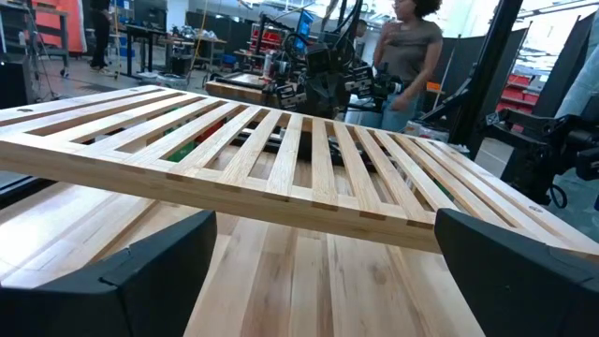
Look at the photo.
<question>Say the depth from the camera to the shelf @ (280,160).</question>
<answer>21.7 cm</answer>
